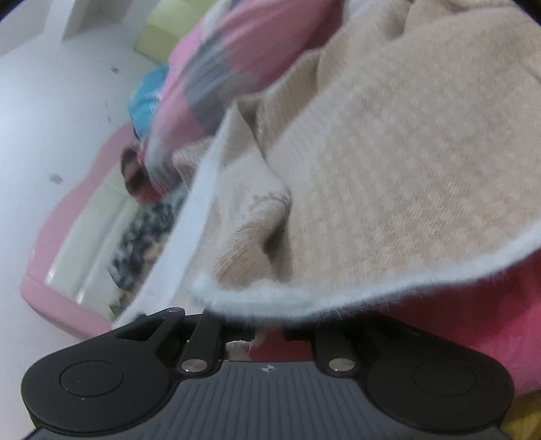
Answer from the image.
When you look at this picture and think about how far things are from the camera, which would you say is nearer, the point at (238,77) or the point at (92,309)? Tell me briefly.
The point at (238,77) is closer.

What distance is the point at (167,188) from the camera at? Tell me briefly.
The depth is 75.3 cm.

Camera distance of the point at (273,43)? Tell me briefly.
I'd estimate 40.6 cm.

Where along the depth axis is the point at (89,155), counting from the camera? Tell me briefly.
I'd estimate 110.6 cm.

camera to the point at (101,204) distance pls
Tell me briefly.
That's 103.4 cm.

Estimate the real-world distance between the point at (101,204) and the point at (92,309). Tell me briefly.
About 51.0 cm.

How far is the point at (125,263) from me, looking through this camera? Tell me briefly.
I'd say 51.9 cm.

